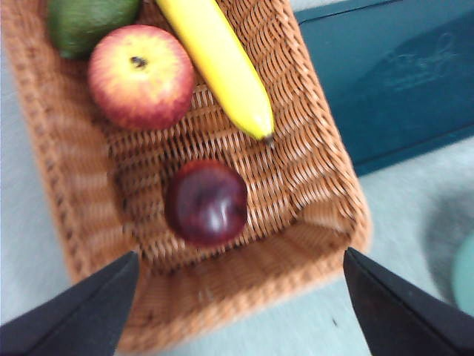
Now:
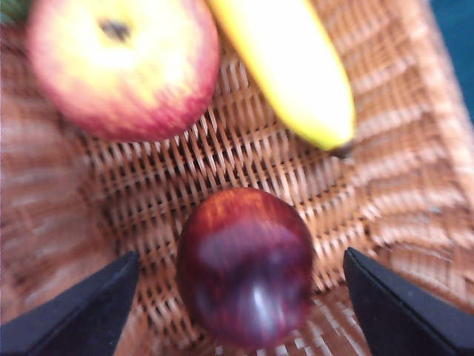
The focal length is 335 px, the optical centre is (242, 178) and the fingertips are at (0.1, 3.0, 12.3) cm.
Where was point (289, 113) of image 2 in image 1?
[234, 113]
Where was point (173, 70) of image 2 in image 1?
[168, 84]
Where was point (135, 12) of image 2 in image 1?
[150, 55]
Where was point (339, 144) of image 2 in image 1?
[265, 134]
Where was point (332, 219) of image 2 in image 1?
[267, 191]
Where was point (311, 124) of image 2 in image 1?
[247, 120]
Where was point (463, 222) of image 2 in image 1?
[335, 179]
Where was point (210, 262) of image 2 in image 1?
[185, 192]
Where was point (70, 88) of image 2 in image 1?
[113, 92]
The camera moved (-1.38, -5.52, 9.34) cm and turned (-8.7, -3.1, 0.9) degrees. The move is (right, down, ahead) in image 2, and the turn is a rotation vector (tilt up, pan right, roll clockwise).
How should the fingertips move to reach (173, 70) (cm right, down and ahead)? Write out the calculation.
In image 1: (168, 84)
Lens distortion: small
Corrected for the turn = (168, 84) rotated by (8.7, 3.1, -0.9) degrees = (181, 29)
Parallax in y = 29 - 70 = -41 px
Pixels from centre = 29 - 178 = -149 px
Depth = (focal length * move down - pixels from centre * move ahead) / parallax = (335 * (-5.52) - (-149) * 9.34) / (-41) = (-1849.2 - (-1391.66)) / (-41) = -457.54 / (-41) = 11.2 cm
Right of the camera = (x - centre x) * depth / focal length = (173 - 242) * 11.2 / 335 = -2.3 cm
Down from the camera = (y - centre y) * depth / focal length = (70 - 178) * 11.2 / 335 = -3.6 cm
From the fingertips = (right, down, depth) - fingertips = (-2.3, -3.6, 11.2) - (0.1, 3.0, 12.3) = (-2.4, -6.6, -1.1) cm
Between the fingers? no
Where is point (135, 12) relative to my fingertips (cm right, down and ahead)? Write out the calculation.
In image 1: (150, 55)
Lens distortion: small
Corrected for the turn = (150, 55) rotated by (8.7, 3.1, -0.9) degrees = (161, -3)
Parallax in x = 161 - 135 = 26 px
Pixels from centre = 161 - 242 = -81 px
Depth = (focal length * move right - pixels from centre * move ahead) / parallax = (335 * (-1.38) - (-81) * 9.34) / 26 = (-462.3 - (-756.54)) / 26 = 294.24 / 26 = 11.3 cm
Right of the camera = (x - centre x) * depth / focal length = (135 - 242) * 11.3 / 335 = -3.6 cm
Down from the camera = (y - centre y) * depth / focal length = (12 - 178) * 11.3 / 335 = -5.6 cm
From the fingertips = (right, down, depth) - fingertips = (-3.6, -5.6, 11.3) - (0.1, 3.0, 12.3) = (-3.7, -8.6, -1.0) cm
Between the fingers? no
